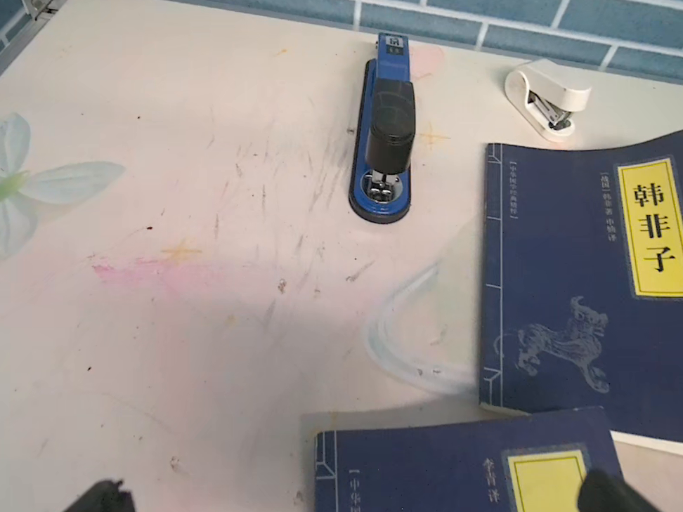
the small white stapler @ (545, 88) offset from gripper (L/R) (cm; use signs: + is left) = -14.2
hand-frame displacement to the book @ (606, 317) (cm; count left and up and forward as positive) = -14.0, -7.8, 14.8
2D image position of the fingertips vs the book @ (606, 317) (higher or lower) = lower
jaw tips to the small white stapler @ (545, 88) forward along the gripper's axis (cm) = 29.1
